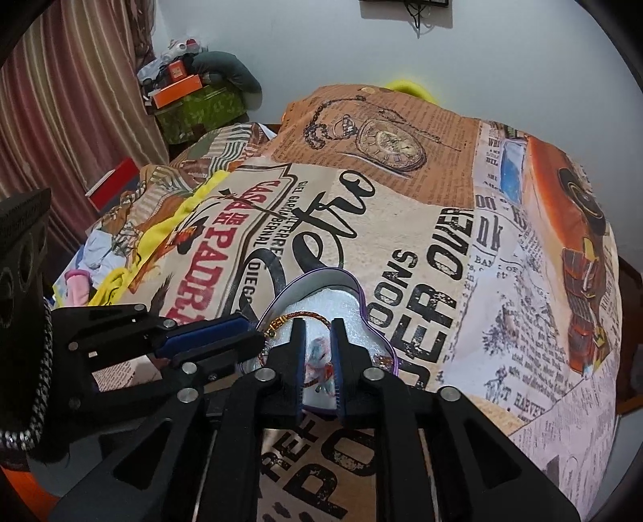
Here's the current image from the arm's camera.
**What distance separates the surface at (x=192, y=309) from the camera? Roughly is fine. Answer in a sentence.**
In this image, the depth of the surface at (x=192, y=309) is roughly 21 centimetres.

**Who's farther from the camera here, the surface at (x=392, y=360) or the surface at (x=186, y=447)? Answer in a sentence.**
Seen from the camera, of the surface at (x=392, y=360) and the surface at (x=186, y=447) the further one is the surface at (x=392, y=360).

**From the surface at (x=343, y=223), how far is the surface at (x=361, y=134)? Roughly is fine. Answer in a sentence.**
Measured point to point, the surface at (x=343, y=223) and the surface at (x=361, y=134) are 23 centimetres apart.

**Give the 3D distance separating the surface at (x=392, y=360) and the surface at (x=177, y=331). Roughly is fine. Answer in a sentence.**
As the crow flies, the surface at (x=392, y=360) to the surface at (x=177, y=331) is 12 centimetres.

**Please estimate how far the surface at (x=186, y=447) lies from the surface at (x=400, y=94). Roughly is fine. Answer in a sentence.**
The distance separating the surface at (x=186, y=447) and the surface at (x=400, y=94) is roughly 66 centimetres.

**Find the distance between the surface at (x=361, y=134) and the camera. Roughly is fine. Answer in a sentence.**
The estimated depth of the surface at (x=361, y=134) from the camera is 39 centimetres.

